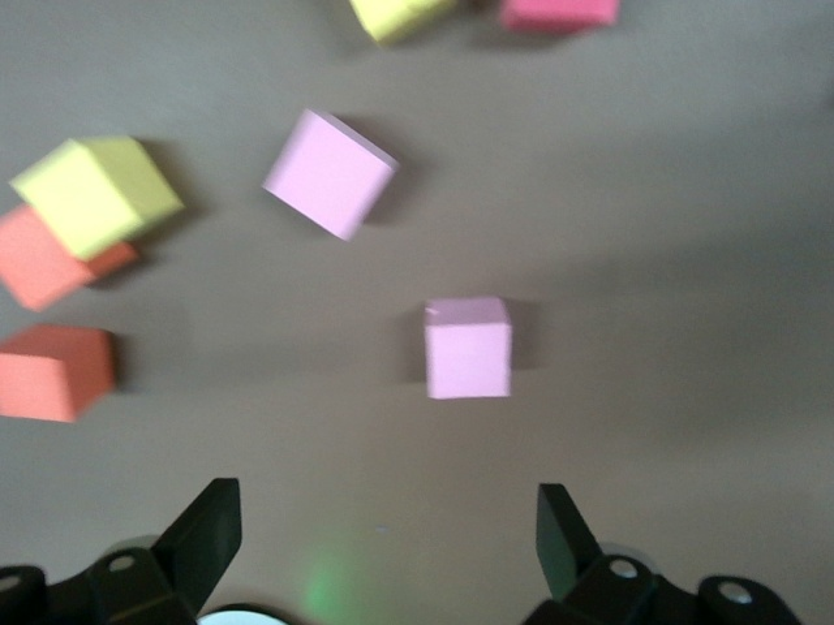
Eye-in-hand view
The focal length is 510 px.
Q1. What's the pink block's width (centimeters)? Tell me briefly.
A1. About 6.4 centimetres.

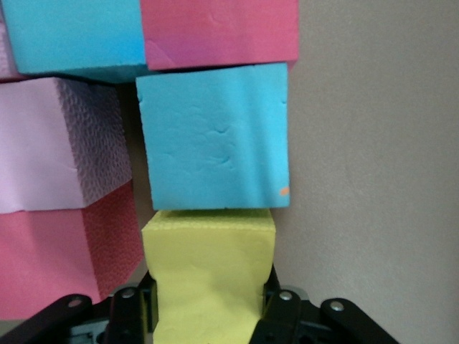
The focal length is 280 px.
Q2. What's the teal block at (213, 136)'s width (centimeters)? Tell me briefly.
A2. About 6.0 centimetres.

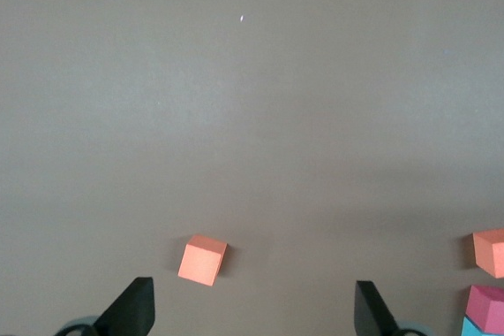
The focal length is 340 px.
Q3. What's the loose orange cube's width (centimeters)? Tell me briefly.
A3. About 6.8 centimetres.

